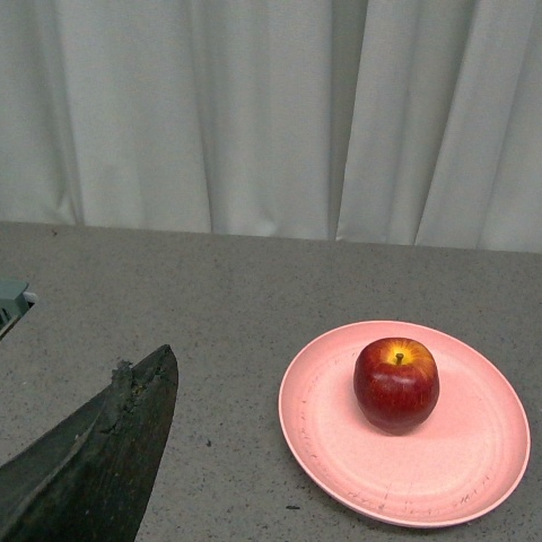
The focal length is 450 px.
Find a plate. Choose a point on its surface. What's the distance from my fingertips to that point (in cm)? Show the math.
Where the fingertips would meet: at (364, 359), depth ~ 10.2 cm
Plate: at (440, 474), depth ~ 38.3 cm
Forward = object depth - fingertip depth = 38.3 - 10.2 = 28.1 cm
Right of the fingertips ~ 9.4 cm
Down from the fingertips ~ 15.0 cm
Total distance = sqrt(forward**2 + right**2 + down**2) = sqrt(28.1**2 + 9.4**2 + 15.0**2) = 33.2 cm
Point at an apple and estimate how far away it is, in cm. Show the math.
Location: (395, 378)
Edges: (396, 338), (396, 433)
Apparent size = 433 - 338 = 95 px
Real size ~ 8.3 cm
Depth = focal length * real size / apparent size = 450 * 8.3 / 95 = 39.3 cm
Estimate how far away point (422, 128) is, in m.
0.629
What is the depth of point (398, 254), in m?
0.696
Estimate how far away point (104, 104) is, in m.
0.618
